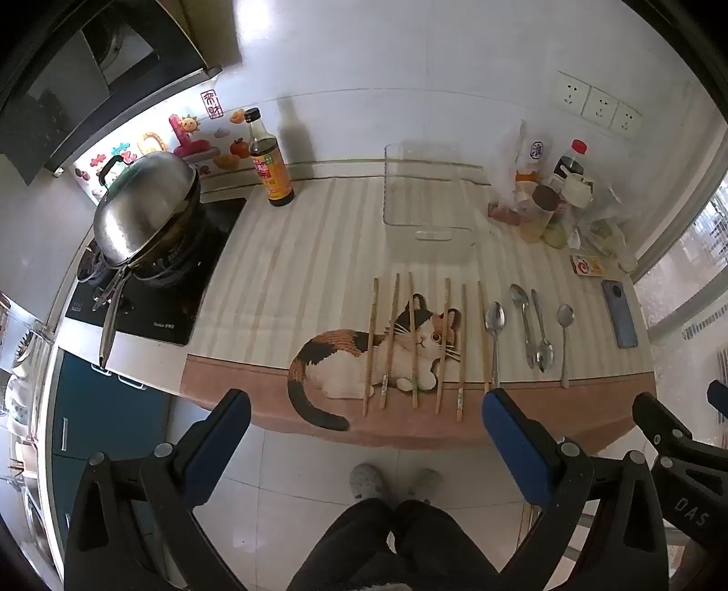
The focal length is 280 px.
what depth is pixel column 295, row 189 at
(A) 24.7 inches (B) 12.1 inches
A

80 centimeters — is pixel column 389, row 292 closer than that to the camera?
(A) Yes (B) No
A

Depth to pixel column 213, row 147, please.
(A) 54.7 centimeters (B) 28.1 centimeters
A

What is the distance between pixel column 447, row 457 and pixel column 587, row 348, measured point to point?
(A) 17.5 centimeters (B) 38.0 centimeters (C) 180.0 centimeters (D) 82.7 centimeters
D

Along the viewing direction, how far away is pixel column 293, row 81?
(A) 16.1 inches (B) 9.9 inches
A

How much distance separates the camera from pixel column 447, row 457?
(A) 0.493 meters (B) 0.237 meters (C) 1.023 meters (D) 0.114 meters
C

